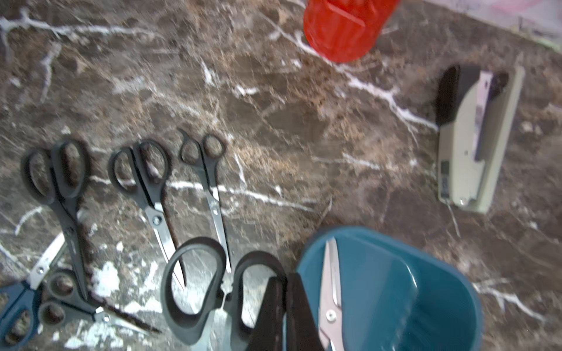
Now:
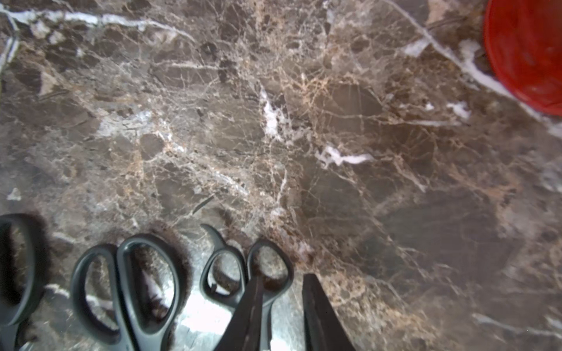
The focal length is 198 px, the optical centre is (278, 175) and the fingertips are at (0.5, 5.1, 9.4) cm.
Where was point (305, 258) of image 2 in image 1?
[231, 142]
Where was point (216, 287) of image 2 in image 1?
[187, 161]
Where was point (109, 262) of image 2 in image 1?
[128, 153]
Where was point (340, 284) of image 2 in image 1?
[249, 152]
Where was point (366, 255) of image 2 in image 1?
[260, 136]
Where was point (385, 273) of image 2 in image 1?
[270, 144]
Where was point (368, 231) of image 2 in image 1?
[260, 125]
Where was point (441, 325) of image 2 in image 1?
[297, 164]
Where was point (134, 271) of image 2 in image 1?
[142, 159]
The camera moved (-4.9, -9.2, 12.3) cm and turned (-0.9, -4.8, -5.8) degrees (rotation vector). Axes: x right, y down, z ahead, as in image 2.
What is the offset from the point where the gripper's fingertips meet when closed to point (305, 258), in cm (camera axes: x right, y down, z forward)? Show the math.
Match in image 1: (231, 142)
Lens distortion: small
Without the rotation = (231, 142) rotated by (0.9, 4.8, 5.8) degrees = (252, 136)
Shift in y = 136 − 258 = -122 px
Pixels from centre = 136 − 175 = -39 px
Depth = (focal length × move down − pixels from centre × move ahead) ÷ shift = (198 × (-9.2) − (-39) × 12.3) ÷ (-122) = (-1821.6 − (-479.7)) ÷ (-122) = -1341.9 ÷ (-122) = 11.0 cm
Right of the camera ≈ 1.5 cm
Down from the camera ≈ 4.3 cm
Offset = (right, down, depth) − fingertips = (1.5, 4.3, 11.0) − (0.5, 5.1, 9.4) = (1.0, -0.8, 1.6) cm
Between the fingers? no
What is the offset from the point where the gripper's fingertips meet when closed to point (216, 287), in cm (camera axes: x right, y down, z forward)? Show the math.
Match in image 1: (187, 161)
Lens distortion: small
Without the rotation = (187, 161) rotated by (0.9, 4.8, 5.8) degrees = (208, 150)
Shift in y = 150 − 287 = -137 px
Pixels from centre = 150 − 175 = -25 px
Depth = (focal length × move down − pixels from centre × move ahead) ÷ shift = (198 × (-9.2) − (-25) × 12.3) ÷ (-137) = (-1821.6 − (-307.5)) ÷ (-137) = -1514.1 ÷ (-137) = 11.1 cm
Right of the camera ≈ -3.5 cm
Down from the camera ≈ 5.9 cm
Offset = (right, down, depth) − fingertips = (-3.5, 5.9, 11.1) − (0.5, 5.1, 9.4) = (-4.0, 0.8, 1.7) cm
Between the fingers? maybe
